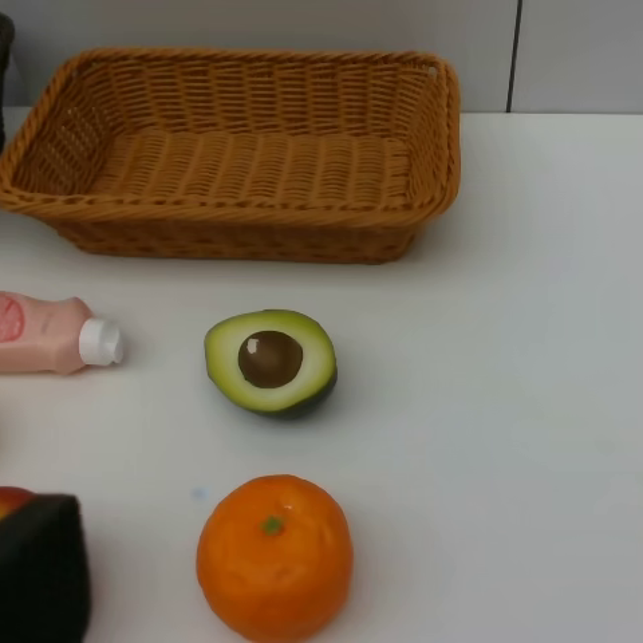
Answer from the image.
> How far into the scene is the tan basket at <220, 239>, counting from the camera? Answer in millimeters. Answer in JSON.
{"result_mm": 520}
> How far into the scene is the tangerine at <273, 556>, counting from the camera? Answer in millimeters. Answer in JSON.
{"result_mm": 350}
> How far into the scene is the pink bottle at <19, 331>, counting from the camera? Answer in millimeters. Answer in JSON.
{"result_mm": 475}
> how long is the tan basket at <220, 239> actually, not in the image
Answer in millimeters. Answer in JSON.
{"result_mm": 294}
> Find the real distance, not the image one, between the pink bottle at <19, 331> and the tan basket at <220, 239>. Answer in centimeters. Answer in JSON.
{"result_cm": 13.1}
